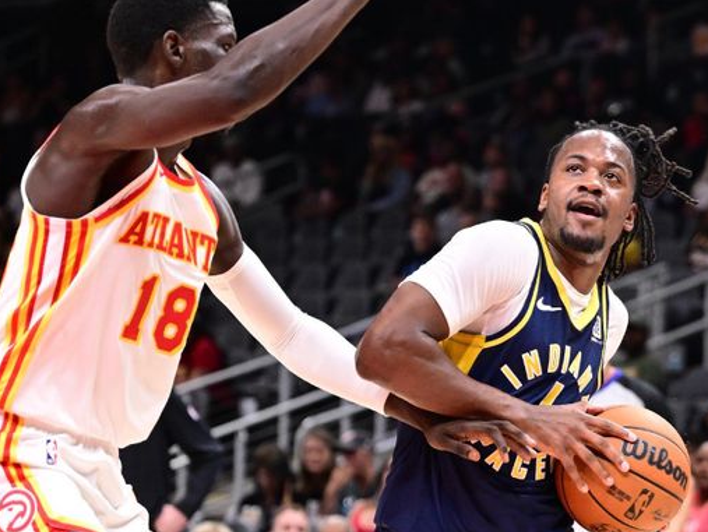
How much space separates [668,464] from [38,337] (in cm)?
142

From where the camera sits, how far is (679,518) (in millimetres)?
7041

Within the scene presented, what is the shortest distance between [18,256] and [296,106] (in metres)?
15.2

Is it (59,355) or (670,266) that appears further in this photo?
(670,266)

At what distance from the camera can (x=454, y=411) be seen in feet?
13.3

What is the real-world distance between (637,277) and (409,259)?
69.1 inches

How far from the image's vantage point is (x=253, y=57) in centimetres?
367

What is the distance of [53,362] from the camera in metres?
4.08

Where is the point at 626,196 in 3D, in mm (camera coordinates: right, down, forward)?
(638, -163, 4362)

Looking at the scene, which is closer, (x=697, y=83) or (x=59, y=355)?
(x=59, y=355)

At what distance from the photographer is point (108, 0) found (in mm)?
21293

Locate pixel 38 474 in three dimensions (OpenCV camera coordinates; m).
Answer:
(-0.67, 0.44, 4.02)

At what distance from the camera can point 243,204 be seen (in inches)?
680

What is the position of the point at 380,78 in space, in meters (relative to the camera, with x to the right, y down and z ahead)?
(0.27, -1.88, 18.82)

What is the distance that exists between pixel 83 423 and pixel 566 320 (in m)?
1.12

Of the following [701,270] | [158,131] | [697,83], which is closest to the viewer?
[158,131]

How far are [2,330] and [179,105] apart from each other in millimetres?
733

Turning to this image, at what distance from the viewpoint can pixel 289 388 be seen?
44.2 feet

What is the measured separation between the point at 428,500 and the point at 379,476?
5623 mm

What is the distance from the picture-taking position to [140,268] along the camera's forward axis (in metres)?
4.12

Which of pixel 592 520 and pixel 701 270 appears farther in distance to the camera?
pixel 701 270

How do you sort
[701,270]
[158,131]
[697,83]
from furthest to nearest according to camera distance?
1. [697,83]
2. [701,270]
3. [158,131]

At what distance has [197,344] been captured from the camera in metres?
14.4
